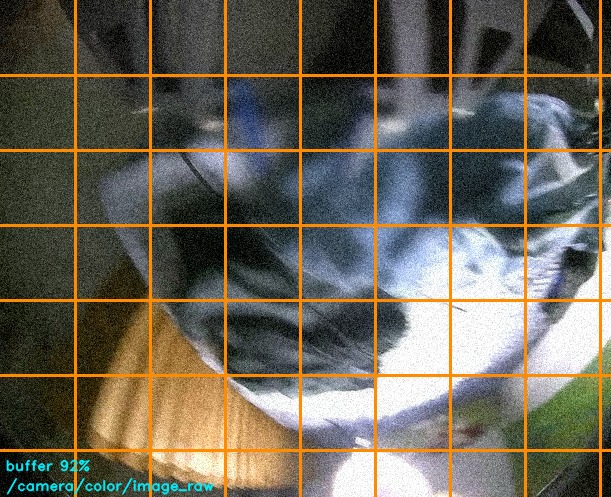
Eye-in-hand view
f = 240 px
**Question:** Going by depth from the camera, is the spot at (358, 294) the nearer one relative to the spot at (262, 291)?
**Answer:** No.

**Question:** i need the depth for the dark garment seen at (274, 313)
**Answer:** 0.274 m.

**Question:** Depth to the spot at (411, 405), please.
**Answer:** 0.621 m.

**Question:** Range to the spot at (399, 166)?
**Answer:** 0.211 m.

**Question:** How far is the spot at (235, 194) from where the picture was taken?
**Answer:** 0.227 m.

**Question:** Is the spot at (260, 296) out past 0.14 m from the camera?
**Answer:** Yes.

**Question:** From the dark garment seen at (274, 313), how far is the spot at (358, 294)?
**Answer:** 0.108 m.

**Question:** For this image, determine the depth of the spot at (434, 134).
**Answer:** 0.214 m.

